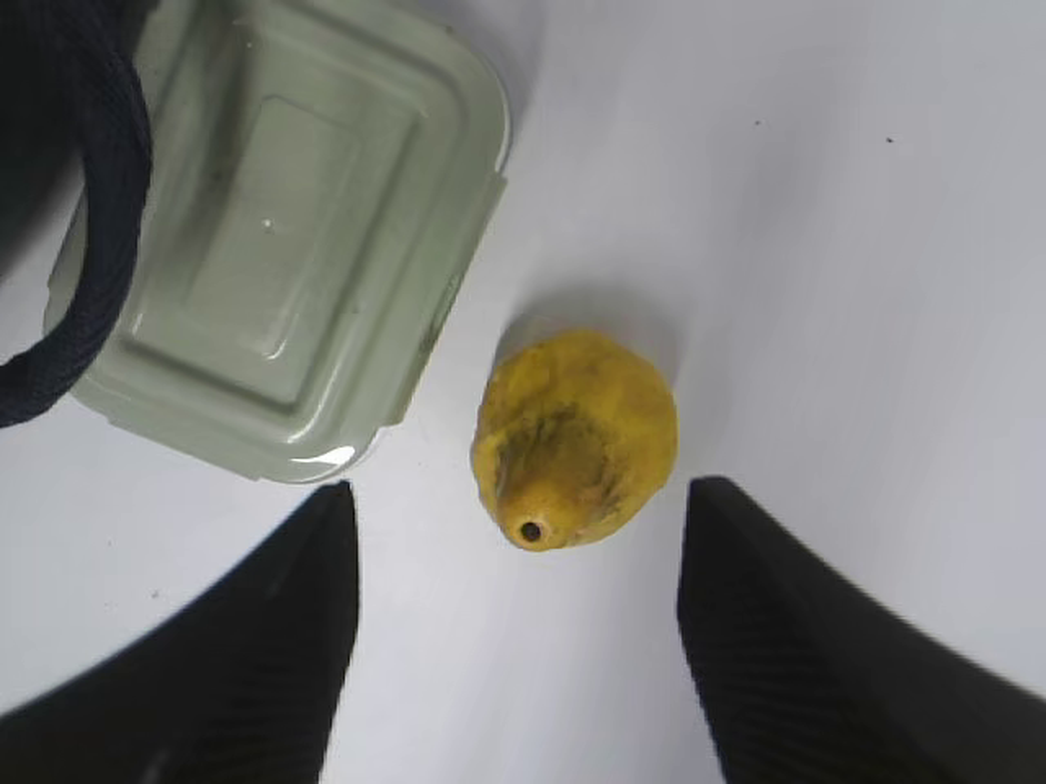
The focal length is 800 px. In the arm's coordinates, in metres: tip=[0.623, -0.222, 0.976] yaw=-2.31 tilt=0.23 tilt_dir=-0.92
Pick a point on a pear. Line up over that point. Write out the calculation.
Pear: at (576, 438)
Spot straight below the gripper: (489, 337)
Offset right in the picture ≈ 0.022 m
Offset up in the picture ≈ -0.019 m
Picture right, in the arm's axes = (cos(yaw), sin(yaw)) = (cos(-2.31), sin(-2.31)) = (-0.674, -0.739)
Picture up, in the arm's axes = (-sin(yaw), cos(yaw)) = (0.739, -0.674)
Move = offset right · picture right + offset up · picture up = 0.022 · (-0.674, -0.739) + (-0.019) · (0.739, -0.674) = (-0.029, -0.003) m
Target = tip + move = (0.623, -0.222) + (-0.029, -0.003) = (0.594, -0.225) m
Length of the move = √((-0.029)² + (-0.003)²) = 0.029 m
Lined up before the move (within 0.02 m)? 0.029 ≥ 0.02, so no
